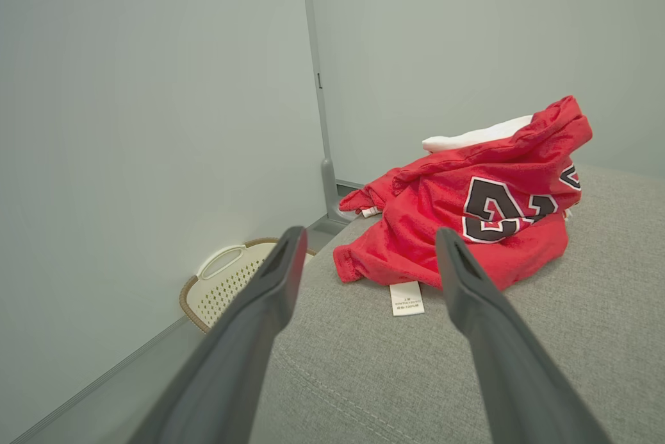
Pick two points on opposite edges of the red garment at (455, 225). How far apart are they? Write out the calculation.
Actual size: about 22.8 cm
Edge pixels: (339, 274), (576, 175)
Apparent size = sqrt((576 - 339)^2 + (274 - 175)^2) = 257 px
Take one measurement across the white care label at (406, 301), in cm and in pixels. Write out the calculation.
Actual size: about 2.8 cm
Edge pixels: (404, 283), (409, 314)
Apparent size = sqrt((409 - 404)^2 + (314 - 283)^2) = 31 px
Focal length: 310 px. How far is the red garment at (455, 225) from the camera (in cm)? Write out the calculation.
Depth = focal length * actual size / apparent size = 310 * 22.8 / 257 = 27.5 cm
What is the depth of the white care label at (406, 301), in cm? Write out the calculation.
Depth = focal length * actual size / apparent size = 310 * 2.8 / 31 = 28.0 cm
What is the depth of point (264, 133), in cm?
66.0
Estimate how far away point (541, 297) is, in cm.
25.2
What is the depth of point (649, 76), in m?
0.593
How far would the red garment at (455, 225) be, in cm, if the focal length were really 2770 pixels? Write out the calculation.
Depth = focal length * actual size / apparent size = 2770 * 22.8 / 257 = 245.7 cm
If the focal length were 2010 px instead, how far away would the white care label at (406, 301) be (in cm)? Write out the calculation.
Depth = focal length * actual size / apparent size = 2010 * 2.8 / 31 = 181.5 cm
